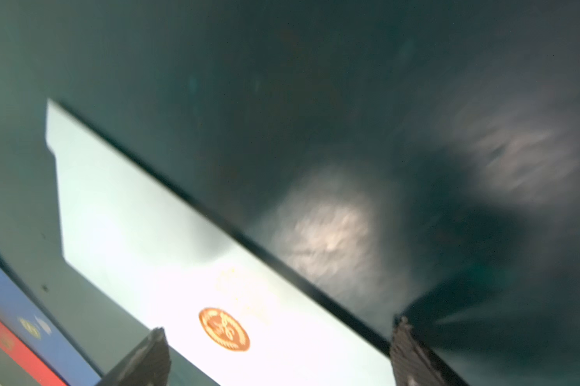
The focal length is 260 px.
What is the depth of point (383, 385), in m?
0.110
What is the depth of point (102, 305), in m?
0.186
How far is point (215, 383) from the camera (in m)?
0.171
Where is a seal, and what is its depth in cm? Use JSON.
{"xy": [223, 329], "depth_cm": 13.9}
